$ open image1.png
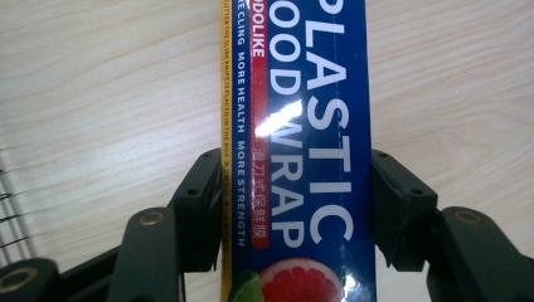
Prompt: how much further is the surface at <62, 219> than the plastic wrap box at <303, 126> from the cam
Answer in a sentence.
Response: That's about 7.0 cm.

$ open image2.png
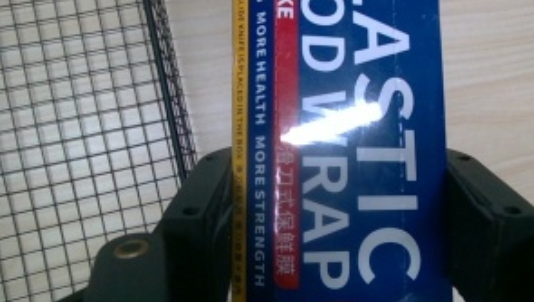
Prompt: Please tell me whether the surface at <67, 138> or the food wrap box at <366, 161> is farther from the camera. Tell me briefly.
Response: The surface at <67, 138>, I'd say.

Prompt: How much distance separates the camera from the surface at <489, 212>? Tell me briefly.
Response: Close to 7.0 cm.

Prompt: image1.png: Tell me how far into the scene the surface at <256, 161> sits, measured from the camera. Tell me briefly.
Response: Maybe 8.3 cm.

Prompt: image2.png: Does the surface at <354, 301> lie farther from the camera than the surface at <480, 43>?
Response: no

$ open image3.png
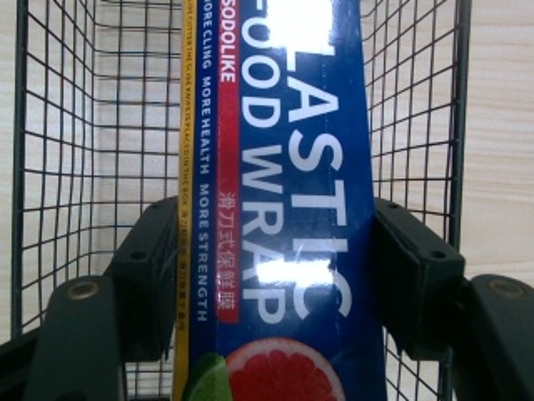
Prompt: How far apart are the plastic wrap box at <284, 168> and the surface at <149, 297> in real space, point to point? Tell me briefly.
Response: Straight line: 4.1 cm.

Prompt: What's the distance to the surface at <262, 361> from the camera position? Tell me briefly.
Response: Around 7.5 cm.

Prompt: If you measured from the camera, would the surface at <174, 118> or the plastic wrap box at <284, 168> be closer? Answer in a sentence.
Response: The plastic wrap box at <284, 168> is closer.

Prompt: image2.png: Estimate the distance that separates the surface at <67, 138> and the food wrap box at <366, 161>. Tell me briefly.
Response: ~23.1 cm

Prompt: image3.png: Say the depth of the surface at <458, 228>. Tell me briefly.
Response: About 13.2 cm.

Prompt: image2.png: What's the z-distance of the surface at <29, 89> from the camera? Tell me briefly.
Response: Roughly 26.1 cm.

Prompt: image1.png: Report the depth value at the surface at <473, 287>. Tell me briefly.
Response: 5.0 cm from the camera.

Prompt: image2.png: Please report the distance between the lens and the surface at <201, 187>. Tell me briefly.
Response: Somewhere near 8.2 cm.

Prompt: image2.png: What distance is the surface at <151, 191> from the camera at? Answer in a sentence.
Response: The camera is 26.4 cm from the surface at <151, 191>.

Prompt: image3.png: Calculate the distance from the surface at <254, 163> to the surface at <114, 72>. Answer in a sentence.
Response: I'd say 13.6 cm.

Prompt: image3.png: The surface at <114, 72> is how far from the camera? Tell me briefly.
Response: About 18.1 cm from the camera.

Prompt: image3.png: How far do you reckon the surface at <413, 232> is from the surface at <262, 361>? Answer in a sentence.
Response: It comes to 4.3 cm.

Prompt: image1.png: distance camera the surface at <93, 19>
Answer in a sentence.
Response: It's 15.9 cm away.

